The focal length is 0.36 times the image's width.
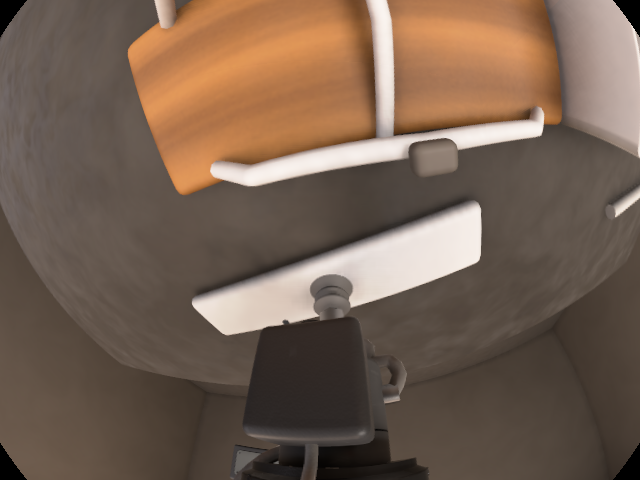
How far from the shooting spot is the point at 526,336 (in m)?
1.277

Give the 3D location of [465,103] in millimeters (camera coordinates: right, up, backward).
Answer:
(61, 57, -70)

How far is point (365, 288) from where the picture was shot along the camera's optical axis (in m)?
0.129

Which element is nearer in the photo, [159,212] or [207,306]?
[159,212]

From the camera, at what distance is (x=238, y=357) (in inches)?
8.17

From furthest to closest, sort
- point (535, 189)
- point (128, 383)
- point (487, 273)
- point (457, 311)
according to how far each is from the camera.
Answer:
1. point (128, 383)
2. point (457, 311)
3. point (487, 273)
4. point (535, 189)

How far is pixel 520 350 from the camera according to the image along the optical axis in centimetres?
131.7

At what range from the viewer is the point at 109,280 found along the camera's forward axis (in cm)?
15.3

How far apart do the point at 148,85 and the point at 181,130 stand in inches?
1.19

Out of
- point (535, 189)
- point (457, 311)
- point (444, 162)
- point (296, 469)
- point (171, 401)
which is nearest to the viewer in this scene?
point (296, 469)

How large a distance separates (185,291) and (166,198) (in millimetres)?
78

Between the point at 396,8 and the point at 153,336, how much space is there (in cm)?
33.9

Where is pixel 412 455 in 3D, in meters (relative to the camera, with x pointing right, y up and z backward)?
(0.668, -1.557, -1.024)

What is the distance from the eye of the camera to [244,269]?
13.7cm

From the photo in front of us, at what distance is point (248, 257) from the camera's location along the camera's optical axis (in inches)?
5.17

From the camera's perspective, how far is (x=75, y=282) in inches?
6.47

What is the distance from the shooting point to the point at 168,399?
1.339 metres

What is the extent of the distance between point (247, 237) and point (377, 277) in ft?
0.249

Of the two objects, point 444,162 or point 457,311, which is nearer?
point 444,162

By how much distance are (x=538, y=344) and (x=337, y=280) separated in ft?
8.188

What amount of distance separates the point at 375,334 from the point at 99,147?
247 mm

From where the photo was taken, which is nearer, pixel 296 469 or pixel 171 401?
pixel 296 469

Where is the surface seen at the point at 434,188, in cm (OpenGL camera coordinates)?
(5.9, 2.6, -10.5)
